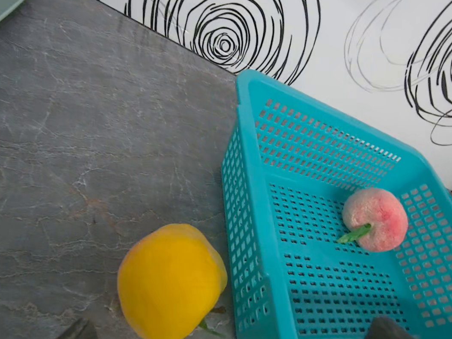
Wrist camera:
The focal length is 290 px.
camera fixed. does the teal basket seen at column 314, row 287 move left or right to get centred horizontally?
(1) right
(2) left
2
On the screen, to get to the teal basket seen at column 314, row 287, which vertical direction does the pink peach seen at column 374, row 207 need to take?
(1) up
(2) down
2
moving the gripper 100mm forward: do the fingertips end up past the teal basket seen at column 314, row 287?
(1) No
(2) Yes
1
